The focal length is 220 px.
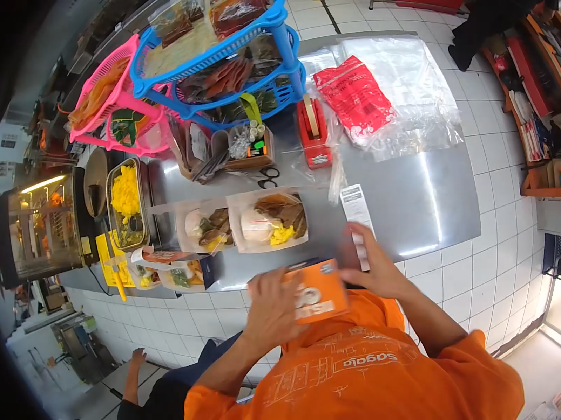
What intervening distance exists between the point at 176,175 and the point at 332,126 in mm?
510

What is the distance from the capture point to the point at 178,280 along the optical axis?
59.1 cm

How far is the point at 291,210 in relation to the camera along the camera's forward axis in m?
0.514

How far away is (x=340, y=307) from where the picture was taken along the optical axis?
34.7 cm

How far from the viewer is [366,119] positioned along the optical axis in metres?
0.446

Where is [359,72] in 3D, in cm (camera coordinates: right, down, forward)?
(18.6, -35.0, 43.4)

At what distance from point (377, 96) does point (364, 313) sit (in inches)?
20.48

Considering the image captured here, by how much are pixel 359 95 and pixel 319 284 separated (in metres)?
0.434

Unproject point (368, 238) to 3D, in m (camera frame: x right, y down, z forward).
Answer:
(0.152, 0.051, 0.352)

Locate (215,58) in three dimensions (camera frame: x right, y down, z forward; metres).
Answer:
(-0.099, -0.209, 0.236)

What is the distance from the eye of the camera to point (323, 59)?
1.532 ft

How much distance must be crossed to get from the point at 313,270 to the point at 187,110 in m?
0.391

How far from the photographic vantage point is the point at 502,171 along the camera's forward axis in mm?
990

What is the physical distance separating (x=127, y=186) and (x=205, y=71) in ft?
1.628

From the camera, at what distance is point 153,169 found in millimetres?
670

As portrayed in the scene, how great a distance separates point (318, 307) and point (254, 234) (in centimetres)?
23.8

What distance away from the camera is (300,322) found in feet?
1.151

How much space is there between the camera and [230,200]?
0.520m
